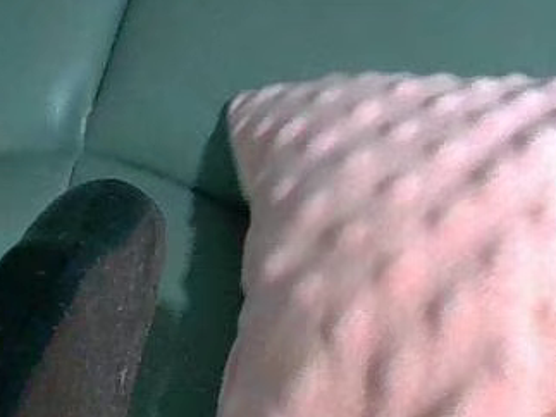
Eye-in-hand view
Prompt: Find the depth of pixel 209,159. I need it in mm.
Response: 302 millimetres.

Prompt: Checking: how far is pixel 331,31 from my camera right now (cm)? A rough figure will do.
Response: Close to 33 centimetres.

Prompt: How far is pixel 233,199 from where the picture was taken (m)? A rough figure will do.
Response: About 0.29 metres.

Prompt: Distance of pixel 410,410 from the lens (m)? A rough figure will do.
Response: Maybe 0.18 metres.

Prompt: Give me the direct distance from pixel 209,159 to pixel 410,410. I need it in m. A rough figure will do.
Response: Somewhere around 0.16 metres.

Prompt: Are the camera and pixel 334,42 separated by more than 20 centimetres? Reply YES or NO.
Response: YES

